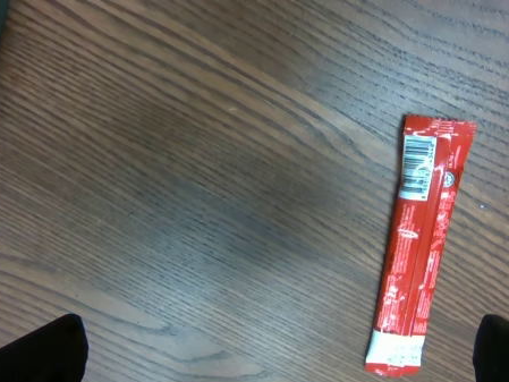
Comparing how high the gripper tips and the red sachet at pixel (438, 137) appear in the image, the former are lower.
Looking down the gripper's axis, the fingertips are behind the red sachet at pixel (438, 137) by 11.3cm.
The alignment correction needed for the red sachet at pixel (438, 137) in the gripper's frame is 8.4cm right and 2.1cm up.
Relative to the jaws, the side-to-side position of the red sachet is 8.4cm right.
